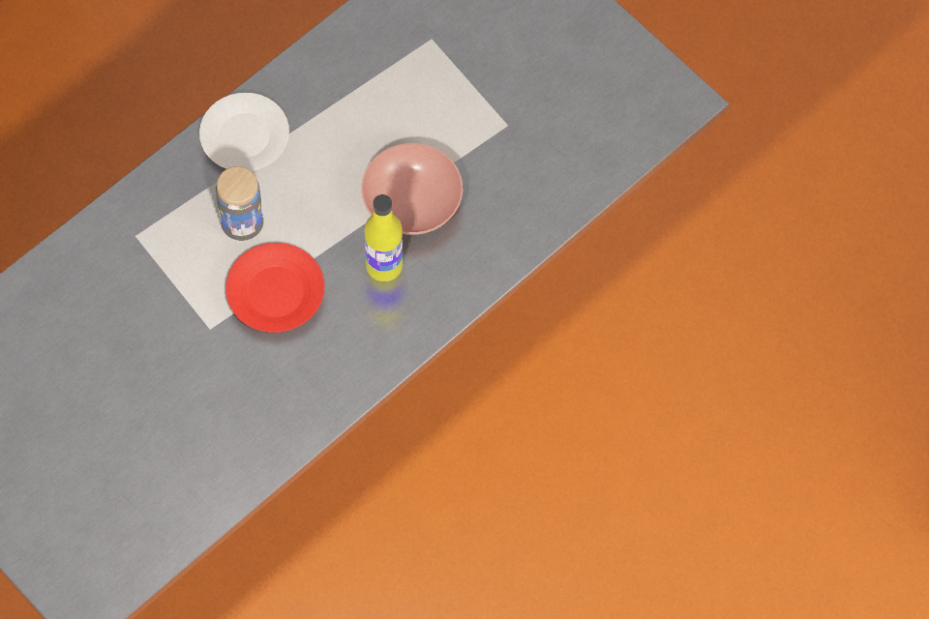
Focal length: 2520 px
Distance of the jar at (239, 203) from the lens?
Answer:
4.04m.
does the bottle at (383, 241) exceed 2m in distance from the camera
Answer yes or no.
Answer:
Yes.
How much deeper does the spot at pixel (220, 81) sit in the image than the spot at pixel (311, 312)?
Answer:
0.94m.
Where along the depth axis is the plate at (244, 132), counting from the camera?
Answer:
4.25m.
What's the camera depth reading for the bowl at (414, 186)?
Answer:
4.21m.
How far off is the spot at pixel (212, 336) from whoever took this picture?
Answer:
4.10m.
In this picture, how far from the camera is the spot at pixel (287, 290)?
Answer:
4.13m.
